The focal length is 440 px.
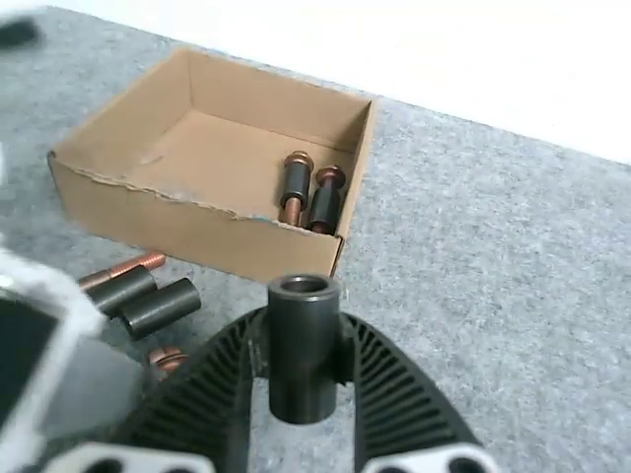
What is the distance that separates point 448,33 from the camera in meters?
0.393

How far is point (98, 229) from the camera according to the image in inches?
9.65

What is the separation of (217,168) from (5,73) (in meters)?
0.202

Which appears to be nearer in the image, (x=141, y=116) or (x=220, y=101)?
(x=141, y=116)

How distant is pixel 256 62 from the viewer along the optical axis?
0.450 m

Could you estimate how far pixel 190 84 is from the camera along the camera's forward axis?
341mm

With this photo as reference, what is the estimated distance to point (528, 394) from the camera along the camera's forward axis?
229mm

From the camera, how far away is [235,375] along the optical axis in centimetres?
9.6

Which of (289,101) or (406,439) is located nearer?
(406,439)

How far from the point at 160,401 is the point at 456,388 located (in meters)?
0.175

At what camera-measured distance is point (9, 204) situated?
0.256 metres

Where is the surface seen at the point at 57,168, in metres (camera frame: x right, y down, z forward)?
(-0.132, -0.034, 0.218)

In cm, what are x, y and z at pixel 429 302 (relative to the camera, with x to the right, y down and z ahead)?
(6.0, 3.8, 26.1)

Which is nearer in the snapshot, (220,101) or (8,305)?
(8,305)

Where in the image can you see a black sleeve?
(301, 297)

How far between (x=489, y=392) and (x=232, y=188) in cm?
19.7

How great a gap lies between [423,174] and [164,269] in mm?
211

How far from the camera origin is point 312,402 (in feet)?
0.382
